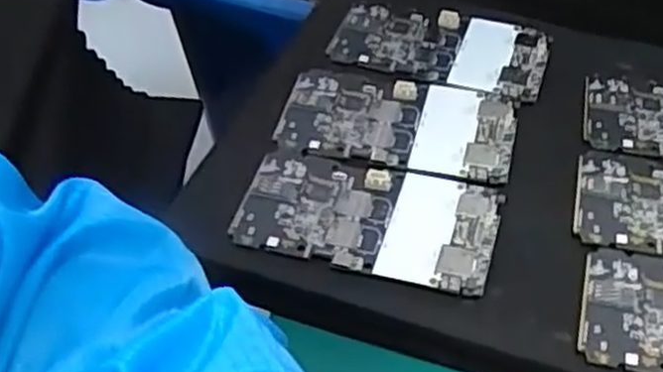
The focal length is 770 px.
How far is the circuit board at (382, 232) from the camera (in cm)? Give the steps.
Edges: (247, 191), (494, 246)
Actual size ≈ 13.0 cm
Size in the image = sqrt((494 - 247)^2 + (246 - 191)^2) = 253 px
Distance = focal length * actual size / size in the image = 770 * 13.0 / 253 = 39.6 cm
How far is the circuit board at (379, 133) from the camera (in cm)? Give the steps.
Edges: (285, 104), (513, 143)
Actual size ≈ 13.1 cm
Size in the image = sqrt((513 - 285)^2 + (143 - 104)^2) = 231 px
Distance = focal length * actual size / size in the image = 770 * 13.1 / 231 = 43.7 cm
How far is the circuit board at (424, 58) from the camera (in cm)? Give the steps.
Edges: (338, 25), (545, 70)
Actual size ≈ 13.2 cm
Size in the image = sqrt((545 - 338)^2 + (70 - 25)^2) = 212 px
Distance = focal length * actual size / size in the image = 770 * 13.2 / 212 = 47.9 cm
